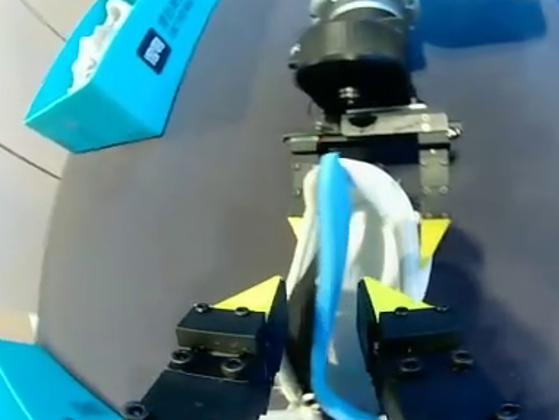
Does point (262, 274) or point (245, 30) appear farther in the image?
point (245, 30)

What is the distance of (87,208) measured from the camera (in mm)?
458

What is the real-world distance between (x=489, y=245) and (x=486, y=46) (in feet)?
0.72

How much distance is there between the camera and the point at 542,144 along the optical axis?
0.657 feet

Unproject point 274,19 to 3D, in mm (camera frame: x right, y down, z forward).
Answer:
(-15, -279, 397)

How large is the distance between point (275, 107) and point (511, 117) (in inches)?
10.01

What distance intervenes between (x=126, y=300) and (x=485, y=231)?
0.41 metres

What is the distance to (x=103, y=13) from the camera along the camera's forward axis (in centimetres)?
52.7

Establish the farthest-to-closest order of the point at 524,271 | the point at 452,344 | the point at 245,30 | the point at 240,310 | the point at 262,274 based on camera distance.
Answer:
the point at 245,30
the point at 262,274
the point at 524,271
the point at 240,310
the point at 452,344

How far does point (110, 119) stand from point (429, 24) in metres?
0.44

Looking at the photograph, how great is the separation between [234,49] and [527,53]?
1.291 feet

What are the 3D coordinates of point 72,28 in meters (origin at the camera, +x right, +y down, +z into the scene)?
(-1.427, -1.079, 1.434)

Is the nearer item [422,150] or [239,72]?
[422,150]

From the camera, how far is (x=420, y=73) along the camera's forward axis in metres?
0.27

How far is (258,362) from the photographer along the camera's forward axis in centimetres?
7.9

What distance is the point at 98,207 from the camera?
0.44 m

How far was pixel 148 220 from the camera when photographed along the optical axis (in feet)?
1.24

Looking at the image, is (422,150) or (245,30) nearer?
(422,150)

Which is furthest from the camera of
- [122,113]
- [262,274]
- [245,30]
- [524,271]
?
[245,30]

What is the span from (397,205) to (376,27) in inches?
3.98

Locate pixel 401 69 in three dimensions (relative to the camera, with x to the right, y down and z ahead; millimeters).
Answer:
(67, -78, 150)

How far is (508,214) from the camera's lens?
0.20 m

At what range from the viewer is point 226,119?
0.37m
